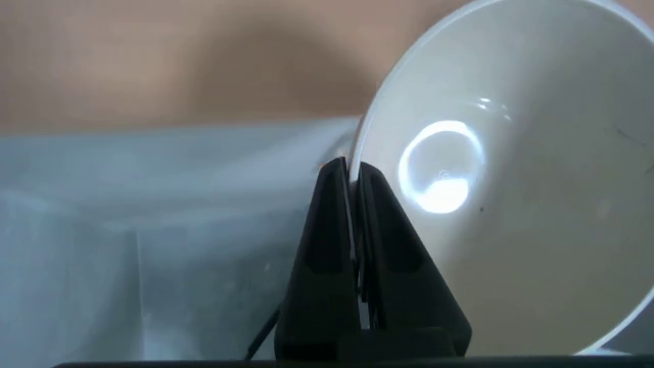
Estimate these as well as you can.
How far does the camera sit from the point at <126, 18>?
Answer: 22.0 cm
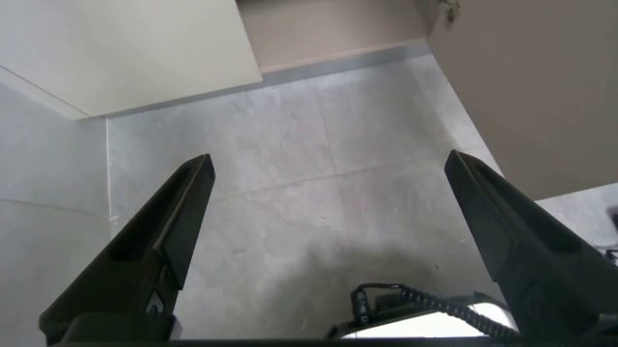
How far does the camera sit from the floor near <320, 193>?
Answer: 75.7 cm
